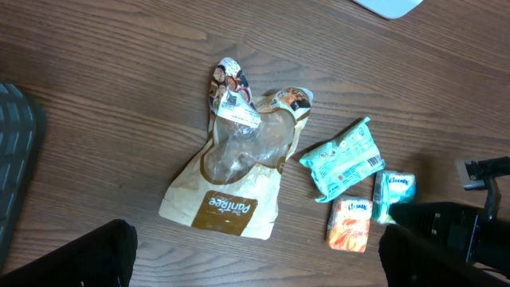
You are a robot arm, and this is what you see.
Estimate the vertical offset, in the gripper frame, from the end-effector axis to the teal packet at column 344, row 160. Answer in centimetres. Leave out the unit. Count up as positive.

-10.3

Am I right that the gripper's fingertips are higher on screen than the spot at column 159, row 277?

yes

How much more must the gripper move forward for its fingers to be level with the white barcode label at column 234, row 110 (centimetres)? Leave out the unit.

20.7

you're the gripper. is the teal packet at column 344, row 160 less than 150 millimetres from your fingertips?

no

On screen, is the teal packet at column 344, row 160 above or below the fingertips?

above

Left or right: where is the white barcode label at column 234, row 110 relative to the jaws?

left

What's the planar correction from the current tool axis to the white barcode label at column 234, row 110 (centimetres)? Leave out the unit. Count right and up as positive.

[-2.4, -2.2]

